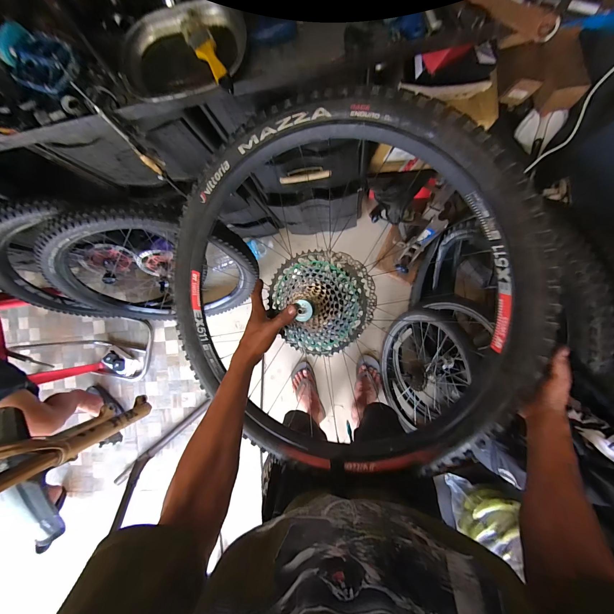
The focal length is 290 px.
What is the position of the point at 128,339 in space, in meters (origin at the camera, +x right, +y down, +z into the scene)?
(-0.910, 0.164, 1.471)

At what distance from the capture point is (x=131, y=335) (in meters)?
1.469

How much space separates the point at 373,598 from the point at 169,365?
4.546 feet

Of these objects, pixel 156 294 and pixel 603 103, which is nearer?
pixel 603 103

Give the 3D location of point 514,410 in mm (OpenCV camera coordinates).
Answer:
(323, 161, 451)

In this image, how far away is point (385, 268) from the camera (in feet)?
4.074

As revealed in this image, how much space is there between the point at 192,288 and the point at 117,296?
2.994 feet

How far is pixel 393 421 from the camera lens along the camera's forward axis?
2.893 ft

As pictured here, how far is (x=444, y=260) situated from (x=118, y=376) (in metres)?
1.584

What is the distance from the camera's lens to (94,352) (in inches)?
58.33

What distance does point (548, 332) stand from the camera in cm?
41.3

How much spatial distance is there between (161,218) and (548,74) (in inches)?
43.21

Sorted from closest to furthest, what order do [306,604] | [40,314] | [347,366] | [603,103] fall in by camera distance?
[306,604] < [603,103] < [347,366] < [40,314]

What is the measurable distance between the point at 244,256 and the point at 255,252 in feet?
1.087

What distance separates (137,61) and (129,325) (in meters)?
1.261

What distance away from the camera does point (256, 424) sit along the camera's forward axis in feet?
2.120

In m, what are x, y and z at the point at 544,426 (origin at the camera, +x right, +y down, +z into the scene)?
(0.360, 0.181, 0.437)

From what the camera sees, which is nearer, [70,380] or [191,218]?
[191,218]

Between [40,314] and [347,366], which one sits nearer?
[347,366]

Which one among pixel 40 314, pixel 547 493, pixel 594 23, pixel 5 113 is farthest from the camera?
pixel 40 314

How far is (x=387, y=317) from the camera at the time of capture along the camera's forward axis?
126.9cm

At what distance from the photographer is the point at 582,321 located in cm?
64.0

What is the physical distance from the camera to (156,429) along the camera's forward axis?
1426mm
